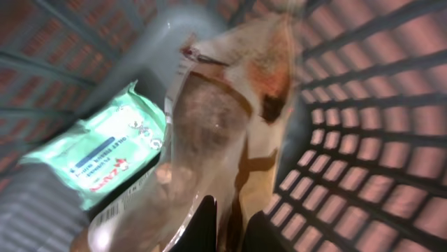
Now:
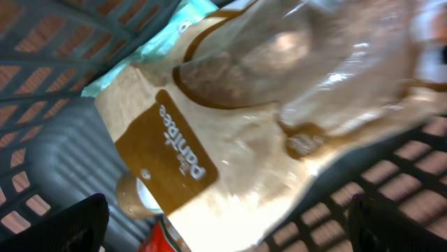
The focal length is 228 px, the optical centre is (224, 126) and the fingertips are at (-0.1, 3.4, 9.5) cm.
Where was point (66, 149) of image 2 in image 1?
[11, 226]
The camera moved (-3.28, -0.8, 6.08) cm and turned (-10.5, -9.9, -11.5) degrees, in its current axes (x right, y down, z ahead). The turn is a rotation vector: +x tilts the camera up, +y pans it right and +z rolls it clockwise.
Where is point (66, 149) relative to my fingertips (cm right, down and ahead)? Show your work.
Same point in image 1: (11, 226)
Lens distortion: small
With the camera's turn undone = (11, 226) rotated by (10.5, 9.9, 11.5) degrees = (73, 138)
Parallax in y = 138 - 149 = -11 px
Pixels from centre = 138 - 126 = 12 px
Depth = (focal length * move down - pixels from centre * move ahead) / parallax = (228 * (-0.8) - 12 * 6.08) / (-11) = (-182.4 - 72.96) / (-11) = -255.36 / (-11) = 23.2 cm
Right of the camera ~ -16.4 cm
Down from the camera ~ 2.4 cm
Offset = (right, down, depth) - fingertips = (-16.4, 2.4, 23.2) - (-0.1, 3.4, 9.5) = (-16.3, -1.0, 13.7) cm
If I closed now, would that point be between the fingertips? no
